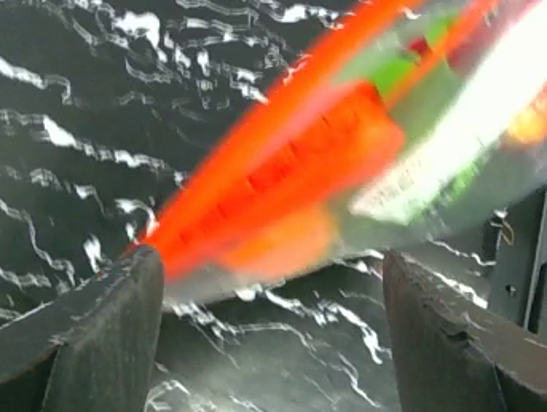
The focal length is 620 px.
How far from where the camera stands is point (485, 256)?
1.644 feet

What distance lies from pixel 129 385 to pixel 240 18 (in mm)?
479

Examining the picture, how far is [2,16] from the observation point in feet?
1.670

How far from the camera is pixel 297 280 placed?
0.463m

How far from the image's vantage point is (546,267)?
506 mm

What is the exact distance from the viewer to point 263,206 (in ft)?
0.671

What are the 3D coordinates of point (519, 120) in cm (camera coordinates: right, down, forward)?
(7.8, -2.7, 19.6)

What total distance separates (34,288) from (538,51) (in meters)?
0.357

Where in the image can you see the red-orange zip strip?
(322,67)

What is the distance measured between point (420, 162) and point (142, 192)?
0.306m

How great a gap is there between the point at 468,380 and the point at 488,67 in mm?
125

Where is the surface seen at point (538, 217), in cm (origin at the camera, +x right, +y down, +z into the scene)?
(23.1, 1.0, 53.7)

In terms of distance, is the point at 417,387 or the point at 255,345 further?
the point at 255,345

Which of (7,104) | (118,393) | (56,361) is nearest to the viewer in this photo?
(56,361)

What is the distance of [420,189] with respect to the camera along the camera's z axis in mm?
206

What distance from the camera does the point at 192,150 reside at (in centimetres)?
49.1

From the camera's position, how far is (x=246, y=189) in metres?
0.203

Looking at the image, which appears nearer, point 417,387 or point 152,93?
point 417,387
